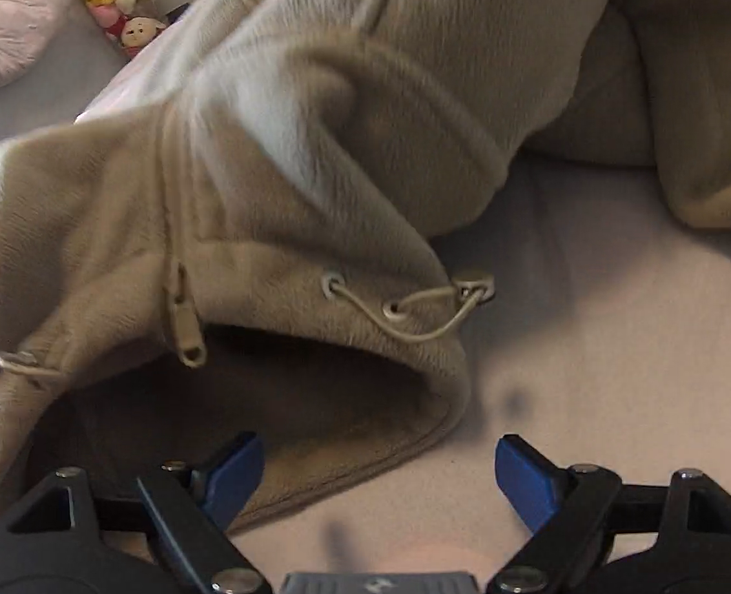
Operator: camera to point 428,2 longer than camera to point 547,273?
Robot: No
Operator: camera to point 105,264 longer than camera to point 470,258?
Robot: No
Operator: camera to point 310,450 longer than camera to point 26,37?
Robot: No
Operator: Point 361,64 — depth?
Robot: 13.3 cm
